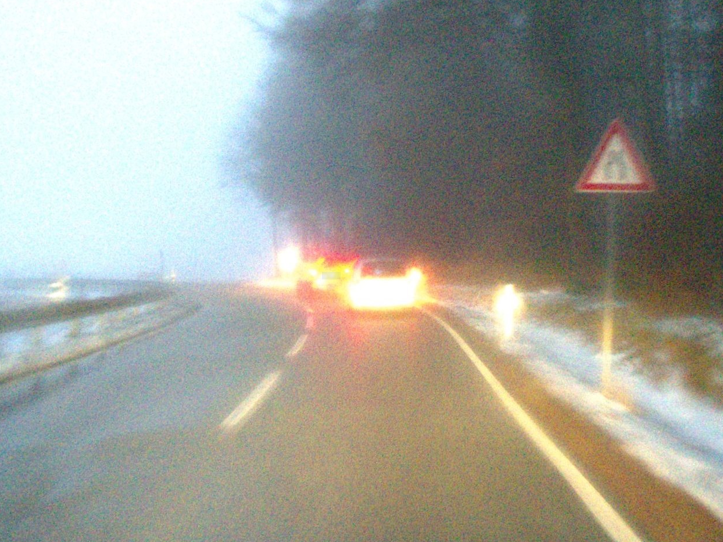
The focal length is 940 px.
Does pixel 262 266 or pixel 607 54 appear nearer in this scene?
pixel 607 54

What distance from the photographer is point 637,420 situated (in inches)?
337

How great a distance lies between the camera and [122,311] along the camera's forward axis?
21675mm

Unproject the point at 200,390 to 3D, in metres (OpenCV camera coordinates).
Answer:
(-1.86, 1.32, 10.93)

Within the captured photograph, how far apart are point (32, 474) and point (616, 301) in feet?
62.0

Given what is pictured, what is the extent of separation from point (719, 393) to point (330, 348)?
251 inches

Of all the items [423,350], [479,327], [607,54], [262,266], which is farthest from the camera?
[262,266]

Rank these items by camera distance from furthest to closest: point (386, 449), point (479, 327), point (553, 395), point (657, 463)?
point (479, 327) → point (553, 395) → point (386, 449) → point (657, 463)

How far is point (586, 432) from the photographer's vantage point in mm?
8013

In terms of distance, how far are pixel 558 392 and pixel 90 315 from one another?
29.3ft

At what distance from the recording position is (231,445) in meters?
7.68

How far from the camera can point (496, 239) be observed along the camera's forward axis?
3881cm

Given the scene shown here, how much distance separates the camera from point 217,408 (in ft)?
31.6

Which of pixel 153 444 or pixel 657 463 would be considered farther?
pixel 153 444

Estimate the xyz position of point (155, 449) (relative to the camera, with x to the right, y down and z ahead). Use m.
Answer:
(-1.62, 1.34, 7.47)

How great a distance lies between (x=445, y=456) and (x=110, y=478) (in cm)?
249

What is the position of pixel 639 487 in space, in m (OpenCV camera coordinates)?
(1.87, 1.40, 6.31)

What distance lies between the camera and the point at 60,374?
1291 centimetres

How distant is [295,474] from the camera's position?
6838 mm

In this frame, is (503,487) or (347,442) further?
(347,442)

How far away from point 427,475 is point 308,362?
7.06 metres

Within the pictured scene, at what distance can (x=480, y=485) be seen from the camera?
632 cm

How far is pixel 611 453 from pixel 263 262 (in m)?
47.3
